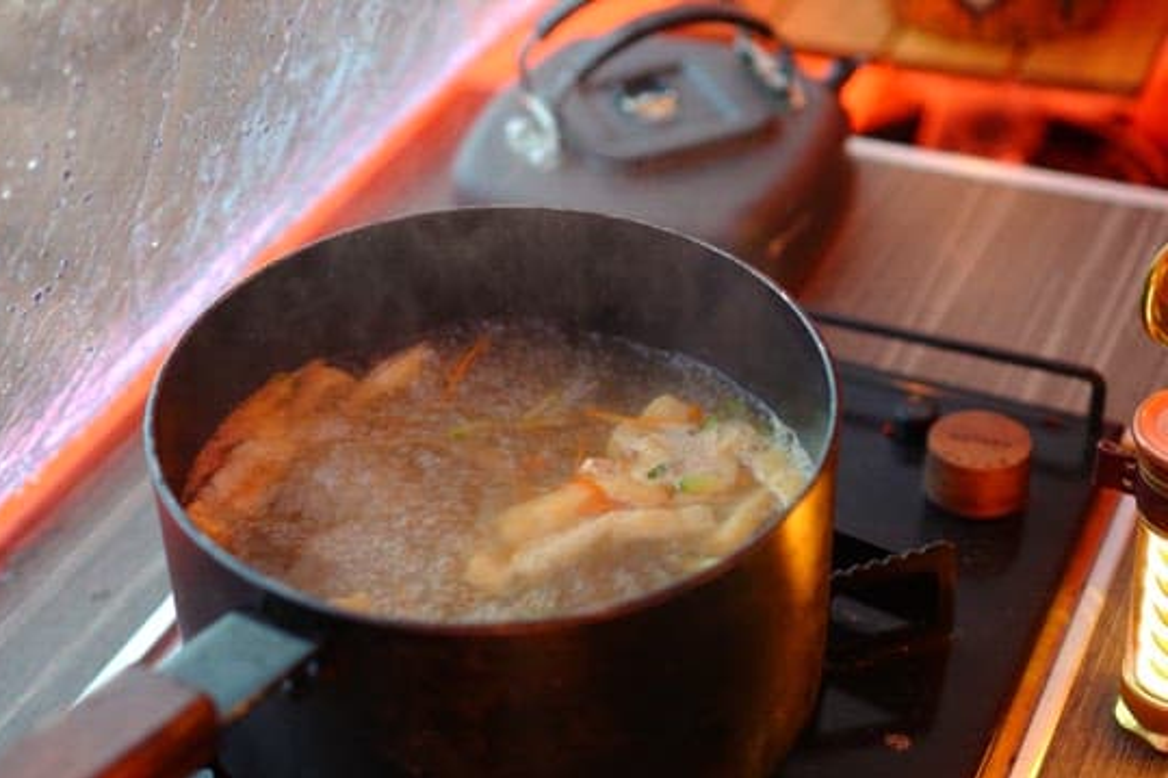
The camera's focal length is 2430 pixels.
Check if the stove knob at (x=978, y=464) is closer to camera than the pot rim at (x=525, y=623).
A. Yes
B. No
=> B. No
Which one is more in the foreground, the spot at pixel (x=1019, y=219) or the spot at pixel (x=42, y=397)?
A. the spot at pixel (x=42, y=397)
B. the spot at pixel (x=1019, y=219)
=> A. the spot at pixel (x=42, y=397)
What is the distance between the camera and the spot at pixel (x=488, y=670)?
A. 138.7 centimeters
B. 664.8 centimeters
C. 63.4 centimeters
D. 303.7 centimeters
=> C. 63.4 centimeters
Checking: how far is the spot at pixel (x=1088, y=627) from my camera right now?
A. 81.5 centimeters
B. 122.3 centimeters
C. 54.4 centimeters
=> A. 81.5 centimeters
